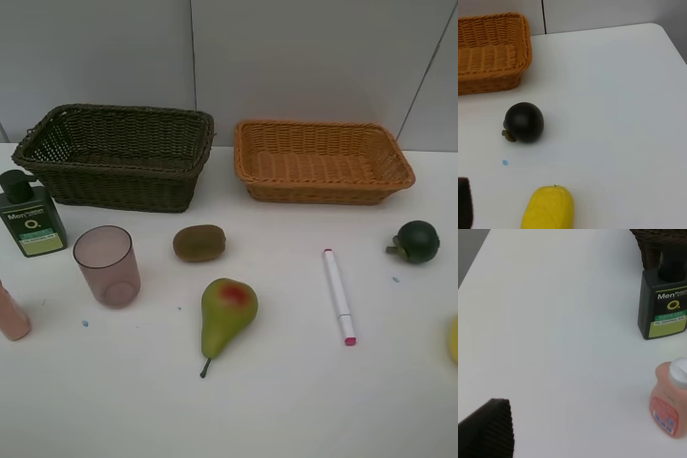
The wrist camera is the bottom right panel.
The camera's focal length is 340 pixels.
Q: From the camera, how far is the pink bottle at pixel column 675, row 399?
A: Around 38.0 centimeters
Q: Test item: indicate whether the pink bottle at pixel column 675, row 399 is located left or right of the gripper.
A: Right
